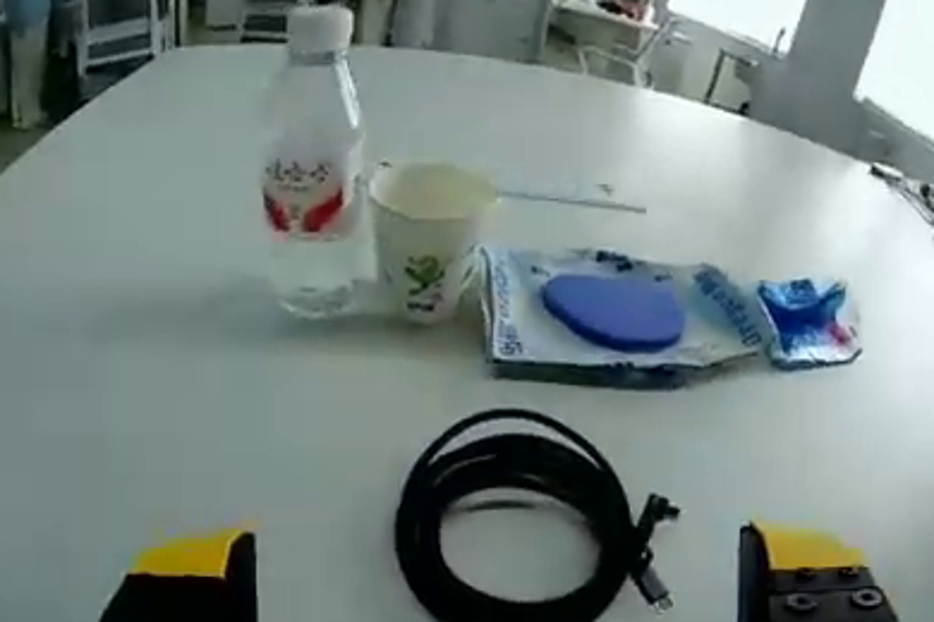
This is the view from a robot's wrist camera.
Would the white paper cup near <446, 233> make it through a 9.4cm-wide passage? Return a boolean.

True

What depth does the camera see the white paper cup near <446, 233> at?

About 25.9cm

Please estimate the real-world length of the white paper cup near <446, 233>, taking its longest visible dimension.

About 9.6cm

